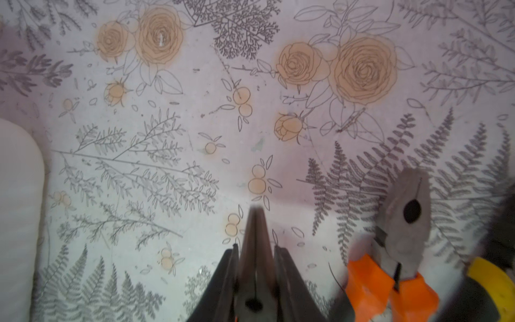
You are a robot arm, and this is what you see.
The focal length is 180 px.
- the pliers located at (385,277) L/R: Right.
